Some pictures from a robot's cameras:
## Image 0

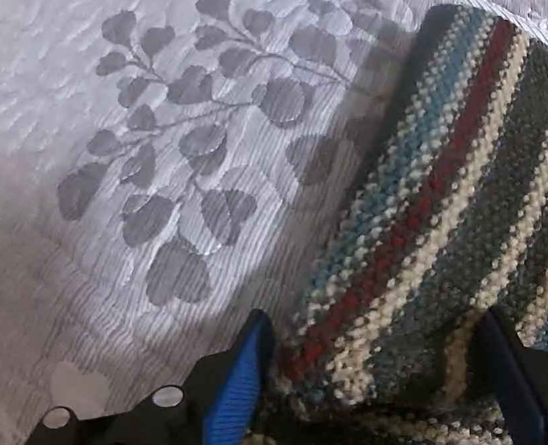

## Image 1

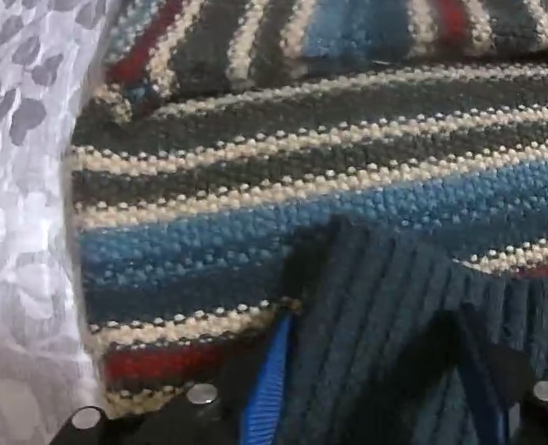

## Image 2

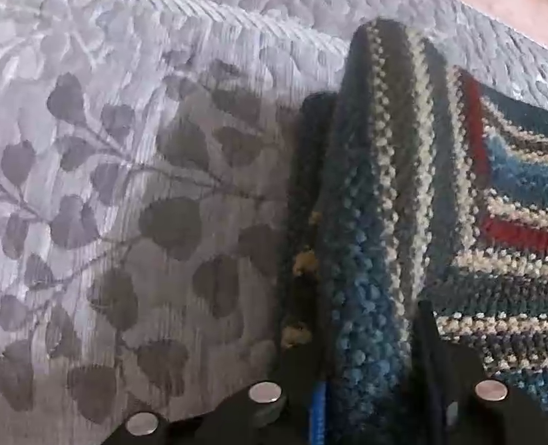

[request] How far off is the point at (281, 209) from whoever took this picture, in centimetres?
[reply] 18.4
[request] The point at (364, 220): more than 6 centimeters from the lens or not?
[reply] Yes.
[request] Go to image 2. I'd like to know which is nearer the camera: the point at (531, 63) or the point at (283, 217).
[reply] point at (283, 217)
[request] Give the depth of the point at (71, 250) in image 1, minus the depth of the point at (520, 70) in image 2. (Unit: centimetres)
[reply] -15.7
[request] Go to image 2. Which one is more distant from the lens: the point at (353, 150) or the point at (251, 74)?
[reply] point at (251, 74)
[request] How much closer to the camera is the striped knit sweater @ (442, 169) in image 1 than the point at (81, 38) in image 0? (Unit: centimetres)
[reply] 6.9
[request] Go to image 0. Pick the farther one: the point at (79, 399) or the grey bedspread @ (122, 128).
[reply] grey bedspread @ (122, 128)
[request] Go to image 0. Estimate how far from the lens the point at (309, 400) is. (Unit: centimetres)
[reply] 9.7
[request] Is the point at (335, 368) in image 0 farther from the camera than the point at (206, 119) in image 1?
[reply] No.
